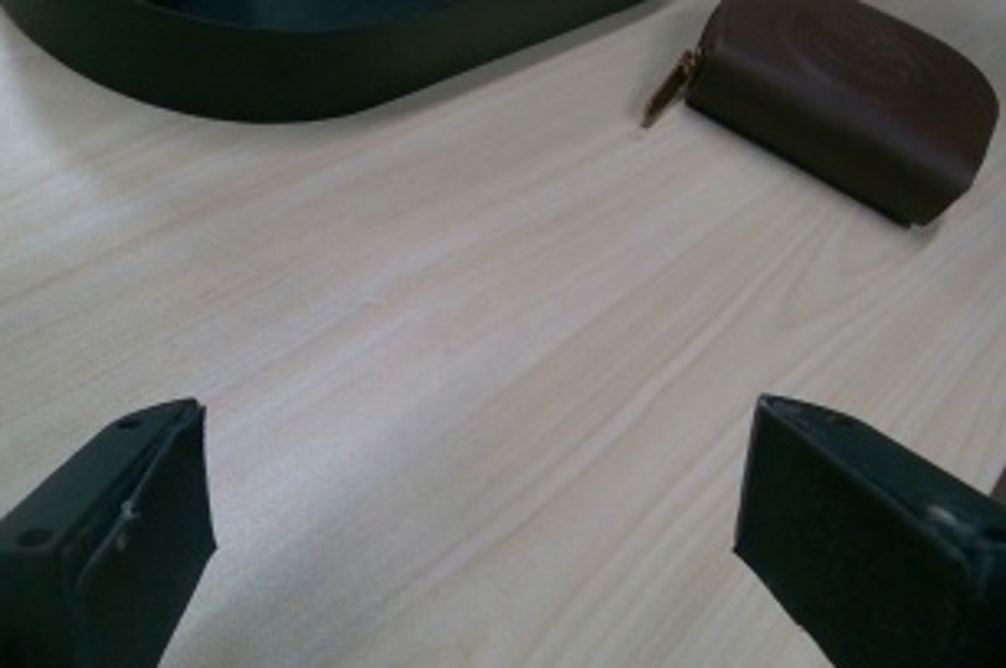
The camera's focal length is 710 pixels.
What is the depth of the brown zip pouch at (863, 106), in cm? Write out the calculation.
Real size ≈ 10.3 cm
Edges: (702, 42), (985, 154)
Apparent size = √((985 - 702)² + (154 - 42)²) = 304 px
Depth = focal length × real size / apparent size = 710 × 10.3 / 304 = 24.1 cm
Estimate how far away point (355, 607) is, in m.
0.144
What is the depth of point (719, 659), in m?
0.157
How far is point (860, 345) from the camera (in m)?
0.219
